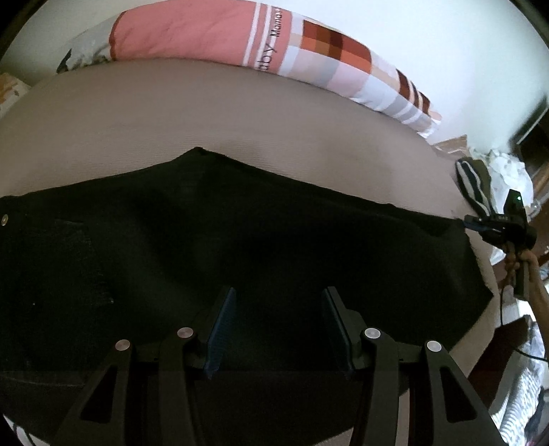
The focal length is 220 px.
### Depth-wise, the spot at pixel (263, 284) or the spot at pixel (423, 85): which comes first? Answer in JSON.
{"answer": "spot at pixel (263, 284)"}

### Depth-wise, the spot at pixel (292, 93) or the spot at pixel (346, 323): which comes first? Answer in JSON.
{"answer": "spot at pixel (346, 323)"}

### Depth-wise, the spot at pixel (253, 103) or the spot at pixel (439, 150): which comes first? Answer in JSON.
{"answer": "spot at pixel (253, 103)"}

